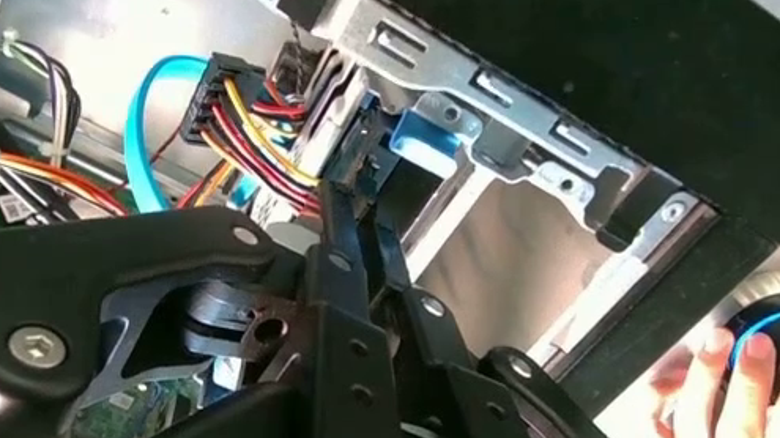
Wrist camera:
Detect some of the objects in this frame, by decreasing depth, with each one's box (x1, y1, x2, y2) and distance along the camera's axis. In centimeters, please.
multicolored wire bundle: [2, 35, 82, 167]; 25.0 cm
multicolored wire bundle: [202, 79, 320, 214]; 17.9 cm
metal bracket: [529, 192, 701, 367]; 15.8 cm

